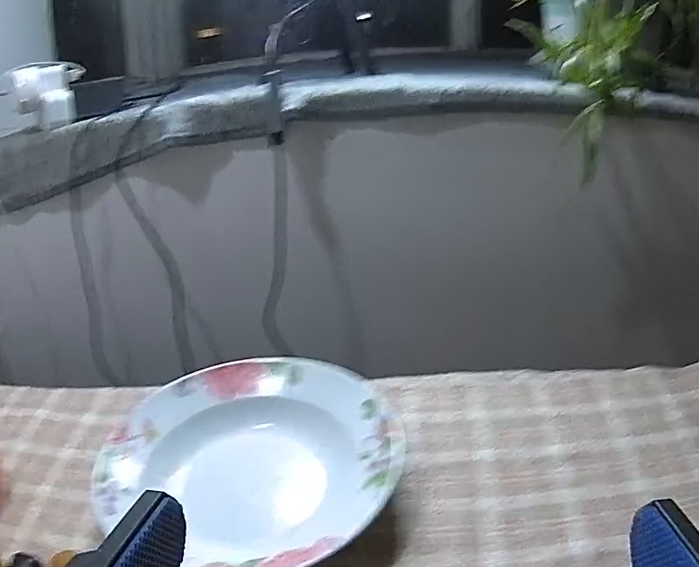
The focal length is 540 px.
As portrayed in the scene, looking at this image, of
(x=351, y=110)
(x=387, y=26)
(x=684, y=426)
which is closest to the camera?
(x=684, y=426)

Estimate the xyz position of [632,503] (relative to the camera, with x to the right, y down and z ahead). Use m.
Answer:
(0.161, 0.124, 0.259)

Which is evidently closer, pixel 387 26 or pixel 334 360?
pixel 334 360

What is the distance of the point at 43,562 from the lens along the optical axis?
0.824 ft

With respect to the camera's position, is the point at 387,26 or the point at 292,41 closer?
the point at 292,41

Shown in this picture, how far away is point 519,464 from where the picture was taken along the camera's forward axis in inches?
11.81

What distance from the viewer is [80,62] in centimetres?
97.9

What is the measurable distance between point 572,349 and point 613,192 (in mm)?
186

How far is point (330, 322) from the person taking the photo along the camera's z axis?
57.7cm

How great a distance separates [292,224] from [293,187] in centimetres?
3.9

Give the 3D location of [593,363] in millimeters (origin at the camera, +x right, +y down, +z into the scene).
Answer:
(280, 89, 571)

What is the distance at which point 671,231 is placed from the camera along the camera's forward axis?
0.49 m

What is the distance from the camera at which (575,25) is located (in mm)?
471

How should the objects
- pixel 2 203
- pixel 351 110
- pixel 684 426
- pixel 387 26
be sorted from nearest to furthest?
pixel 684 426 < pixel 351 110 < pixel 2 203 < pixel 387 26

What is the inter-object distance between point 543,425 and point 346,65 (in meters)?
0.41

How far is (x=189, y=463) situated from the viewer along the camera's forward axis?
0.31m

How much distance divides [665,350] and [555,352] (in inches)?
5.58

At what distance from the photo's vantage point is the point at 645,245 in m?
0.50

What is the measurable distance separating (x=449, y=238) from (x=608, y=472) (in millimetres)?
293

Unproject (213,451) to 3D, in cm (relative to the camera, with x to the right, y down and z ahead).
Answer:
(-8.8, 10.4, 32.3)

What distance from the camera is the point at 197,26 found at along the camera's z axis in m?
1.17

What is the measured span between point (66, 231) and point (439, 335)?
436 millimetres

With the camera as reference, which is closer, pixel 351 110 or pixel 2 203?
pixel 351 110
